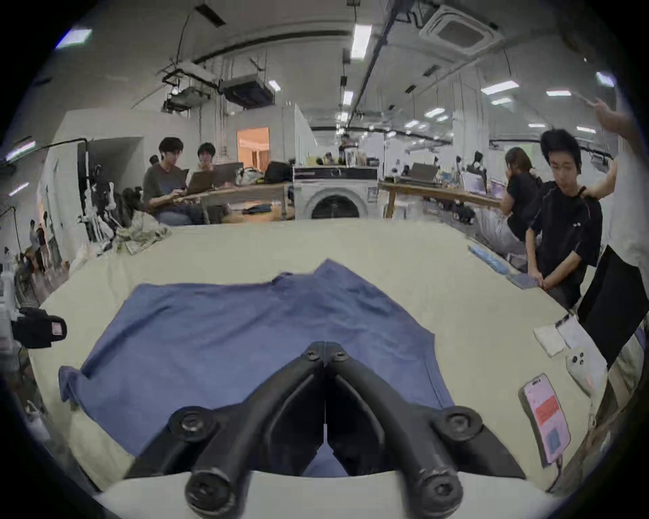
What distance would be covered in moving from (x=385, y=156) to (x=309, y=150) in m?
2.928

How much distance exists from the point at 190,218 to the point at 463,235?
2028 mm

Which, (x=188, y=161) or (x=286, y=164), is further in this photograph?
(x=188, y=161)

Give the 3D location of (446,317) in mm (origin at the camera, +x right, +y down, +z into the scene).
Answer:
(234, 111, 310)

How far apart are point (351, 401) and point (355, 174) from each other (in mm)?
1309

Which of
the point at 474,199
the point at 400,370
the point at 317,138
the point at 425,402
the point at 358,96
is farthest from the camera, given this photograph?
the point at 317,138

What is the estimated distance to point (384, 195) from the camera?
1.270 meters

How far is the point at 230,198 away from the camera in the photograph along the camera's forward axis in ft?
4.163

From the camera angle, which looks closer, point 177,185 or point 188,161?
point 177,185

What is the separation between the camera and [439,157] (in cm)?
520.8

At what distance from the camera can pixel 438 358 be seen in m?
0.233

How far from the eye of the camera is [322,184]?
1.225 metres

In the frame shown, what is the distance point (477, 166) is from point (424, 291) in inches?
161.34

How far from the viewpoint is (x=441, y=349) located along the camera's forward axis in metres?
0.248

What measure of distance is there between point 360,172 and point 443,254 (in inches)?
33.56

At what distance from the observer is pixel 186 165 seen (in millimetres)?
4177

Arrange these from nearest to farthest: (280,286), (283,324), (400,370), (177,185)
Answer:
(400,370) → (283,324) → (280,286) → (177,185)

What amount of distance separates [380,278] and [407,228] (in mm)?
499

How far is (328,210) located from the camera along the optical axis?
1341mm

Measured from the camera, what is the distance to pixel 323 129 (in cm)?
619.2

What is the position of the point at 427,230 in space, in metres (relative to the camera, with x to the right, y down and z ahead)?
(0.485, -0.137, 0.821)

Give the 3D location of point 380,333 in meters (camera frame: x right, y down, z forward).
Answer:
(0.089, 0.117, 0.285)
